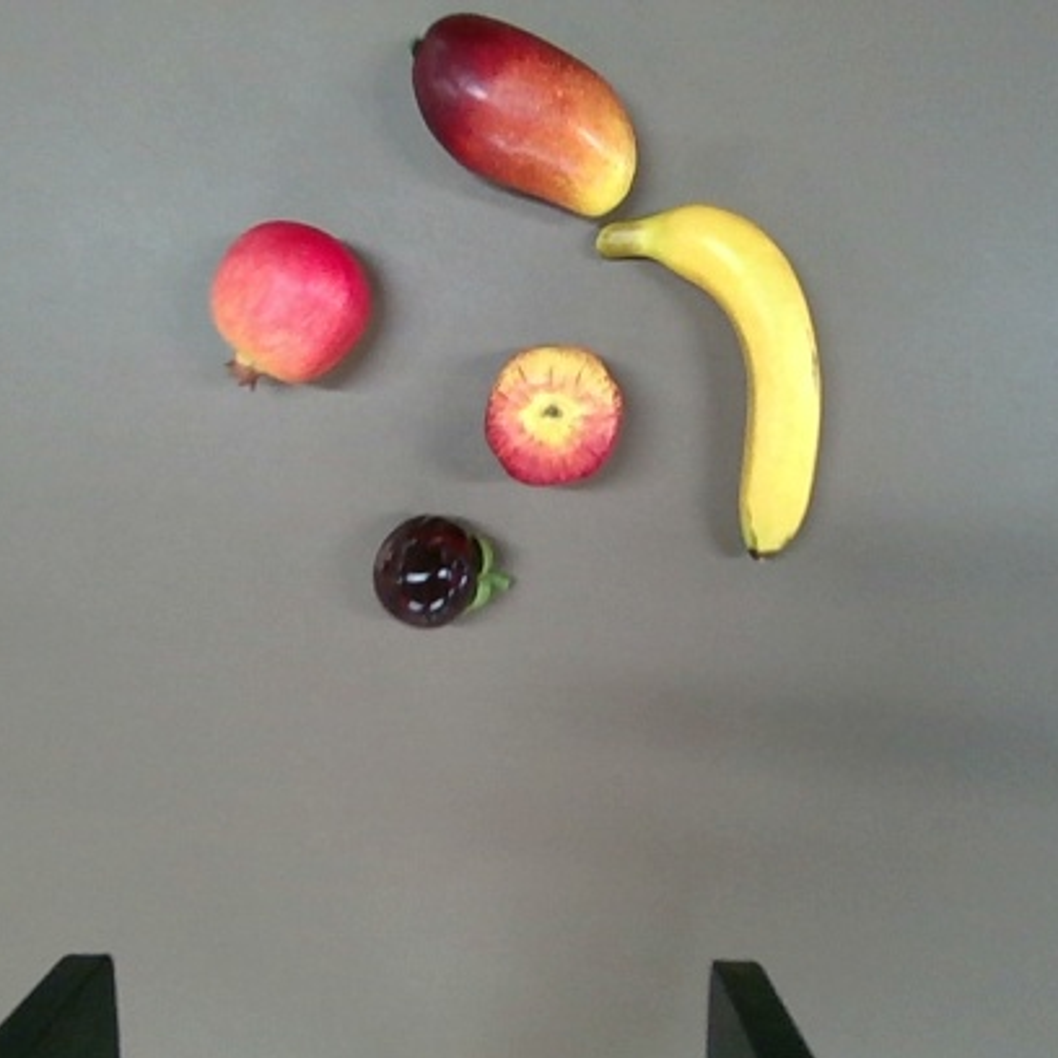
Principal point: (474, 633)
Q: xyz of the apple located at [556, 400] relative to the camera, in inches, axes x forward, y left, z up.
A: 19.3, -1.6, 4.5
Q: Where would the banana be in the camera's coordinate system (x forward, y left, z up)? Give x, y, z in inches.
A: 19.4, -4.8, 7.4
